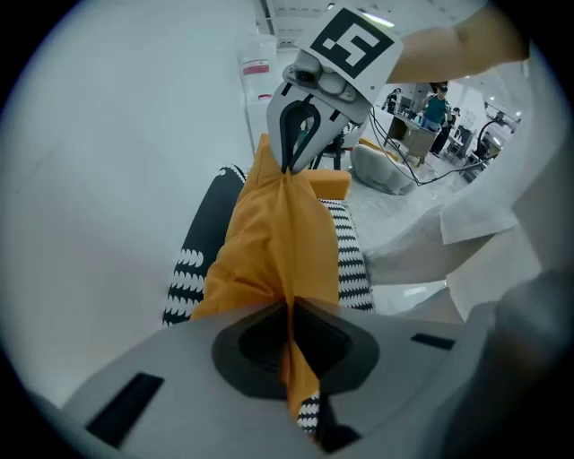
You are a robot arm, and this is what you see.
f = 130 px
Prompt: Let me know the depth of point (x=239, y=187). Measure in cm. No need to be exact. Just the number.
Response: 60

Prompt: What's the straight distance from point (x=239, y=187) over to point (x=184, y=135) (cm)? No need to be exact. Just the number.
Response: 32

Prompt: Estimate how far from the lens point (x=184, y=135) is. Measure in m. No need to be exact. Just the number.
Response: 0.32

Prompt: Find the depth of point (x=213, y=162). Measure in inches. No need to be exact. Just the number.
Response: 20

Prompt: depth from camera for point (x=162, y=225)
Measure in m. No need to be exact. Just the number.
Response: 0.27

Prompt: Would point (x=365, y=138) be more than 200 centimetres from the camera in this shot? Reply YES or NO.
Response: NO

